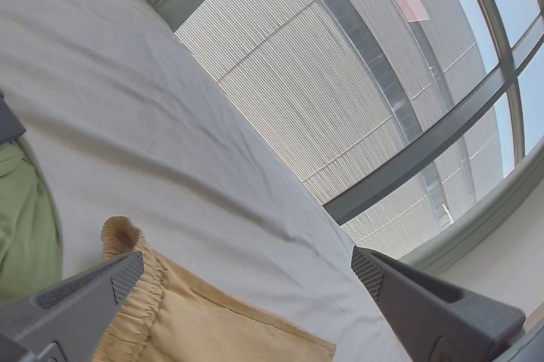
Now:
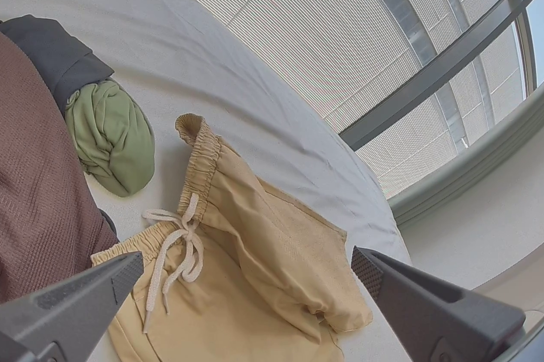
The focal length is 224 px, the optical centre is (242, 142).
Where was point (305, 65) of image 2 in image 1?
[292, 132]
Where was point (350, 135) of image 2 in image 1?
[334, 209]
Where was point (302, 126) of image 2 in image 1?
[286, 204]
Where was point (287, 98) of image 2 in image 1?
[271, 169]
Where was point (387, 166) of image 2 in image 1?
[371, 241]
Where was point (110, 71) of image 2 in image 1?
[19, 129]
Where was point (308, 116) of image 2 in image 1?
[293, 190]
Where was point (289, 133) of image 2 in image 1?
[273, 218]
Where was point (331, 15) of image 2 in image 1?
[324, 83]
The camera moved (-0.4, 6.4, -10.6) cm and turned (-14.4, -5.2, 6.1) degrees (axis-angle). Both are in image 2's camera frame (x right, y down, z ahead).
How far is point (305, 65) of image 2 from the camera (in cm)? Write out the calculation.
Match in image 1: (292, 132)
Lens distortion: small
With the camera's turn undone = (292, 132) rotated by (14.4, 5.2, -6.1) degrees = (312, 66)
Parallax in x = 312 − 305 = 7 px, too small to triangulate
Estimated depth ≈ 122.0 cm
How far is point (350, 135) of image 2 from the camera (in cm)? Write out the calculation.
Match in image 1: (334, 209)
Lens distortion: too large to triangulate
Estimated depth ≈ 139.8 cm
